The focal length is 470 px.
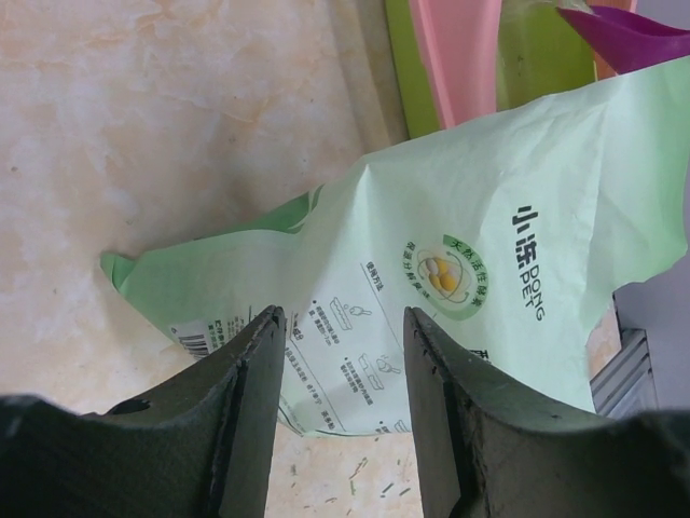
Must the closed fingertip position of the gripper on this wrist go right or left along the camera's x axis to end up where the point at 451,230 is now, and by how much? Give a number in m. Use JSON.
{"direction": "right", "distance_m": 0.050}

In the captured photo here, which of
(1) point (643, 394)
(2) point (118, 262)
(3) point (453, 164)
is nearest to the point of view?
(3) point (453, 164)

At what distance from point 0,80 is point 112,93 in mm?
62

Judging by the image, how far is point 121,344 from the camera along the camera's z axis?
31.4cm

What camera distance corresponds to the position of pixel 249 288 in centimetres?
26.1

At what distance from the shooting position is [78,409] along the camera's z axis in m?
0.30

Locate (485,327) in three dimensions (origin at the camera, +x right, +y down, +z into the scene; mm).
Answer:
(70, 34, 232)

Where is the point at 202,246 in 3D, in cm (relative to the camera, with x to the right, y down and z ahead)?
(-8.8, -0.8, 28.7)

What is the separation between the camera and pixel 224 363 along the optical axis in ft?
0.32

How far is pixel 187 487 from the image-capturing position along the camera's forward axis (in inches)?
2.37

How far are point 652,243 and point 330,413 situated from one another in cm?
19.1

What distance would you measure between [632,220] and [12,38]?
36.8cm

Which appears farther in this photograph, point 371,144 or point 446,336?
point 371,144

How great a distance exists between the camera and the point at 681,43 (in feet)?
1.14

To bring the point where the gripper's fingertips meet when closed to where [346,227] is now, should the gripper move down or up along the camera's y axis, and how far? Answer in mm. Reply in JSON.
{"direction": "up", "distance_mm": 35}

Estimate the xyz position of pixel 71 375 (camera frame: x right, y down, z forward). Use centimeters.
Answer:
(-17.6, 7.5, 29.7)

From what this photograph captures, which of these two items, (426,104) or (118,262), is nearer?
(118,262)

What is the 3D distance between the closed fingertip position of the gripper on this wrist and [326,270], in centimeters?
9.0

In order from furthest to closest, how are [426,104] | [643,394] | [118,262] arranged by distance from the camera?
[643,394] > [426,104] > [118,262]

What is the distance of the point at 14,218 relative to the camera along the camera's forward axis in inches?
11.04

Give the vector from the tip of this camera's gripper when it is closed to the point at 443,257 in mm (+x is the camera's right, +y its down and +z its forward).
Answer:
(49, -20, 80)

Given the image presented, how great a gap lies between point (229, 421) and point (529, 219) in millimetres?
187

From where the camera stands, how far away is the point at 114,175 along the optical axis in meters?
0.31

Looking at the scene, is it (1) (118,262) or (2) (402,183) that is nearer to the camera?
(2) (402,183)

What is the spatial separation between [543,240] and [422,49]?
0.23 metres

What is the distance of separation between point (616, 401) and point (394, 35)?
64.3cm

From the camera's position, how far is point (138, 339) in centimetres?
32.1
